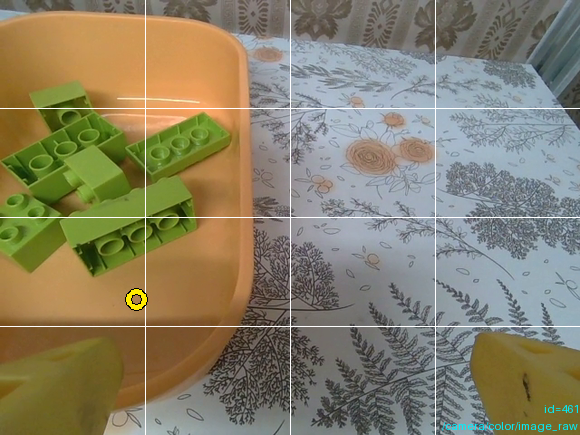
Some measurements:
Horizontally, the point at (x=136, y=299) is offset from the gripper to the left.
